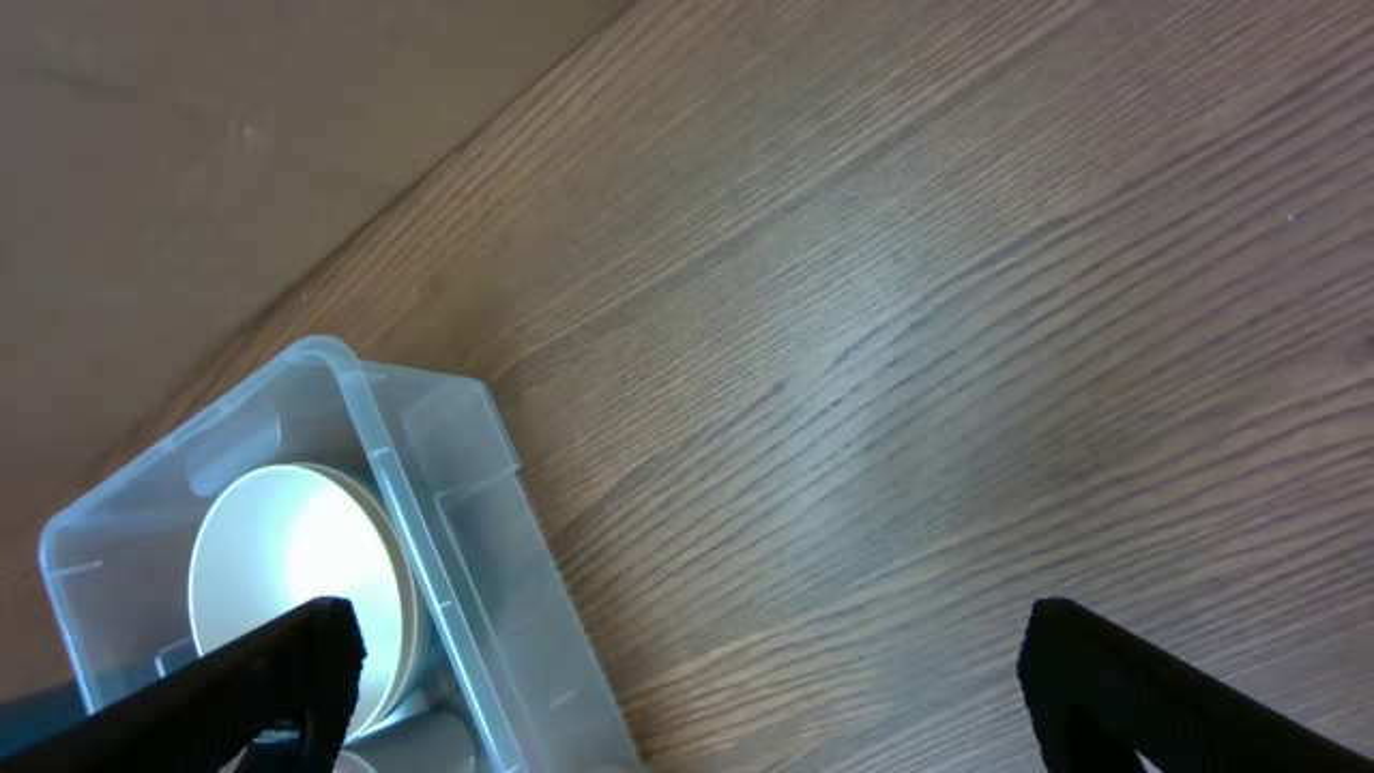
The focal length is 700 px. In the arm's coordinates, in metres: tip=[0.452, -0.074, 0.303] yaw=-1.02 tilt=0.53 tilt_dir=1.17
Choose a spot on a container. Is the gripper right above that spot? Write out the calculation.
Container: at (464, 494)
Where the gripper would land: (864, 444)
Error right in the image ≈ -0.224 m
Error up in the image ≈ -0.032 m
Image right, in the arm's axes = (cos(yaw), sin(yaw)) = (cos(-1.02), sin(-1.02)) = (0.523, -0.852)
Image up, in the arm's axes = (-sin(yaw), cos(yaw)) = (0.852, 0.523)
Move = error right · image right + error up · image up = -0.224 · (0.523, -0.852) + (-0.032) · (0.852, 0.523) = (-0.144, 0.174) m
Target = tip + move = (0.452, -0.074) + (-0.144, 0.174) = (0.308, 0.100) m
Length of the move = √((-0.144)² + 0.174²) = 0.226 m
Lined up (within 0.02 m)? 0.226 ≥ 0.02, so no
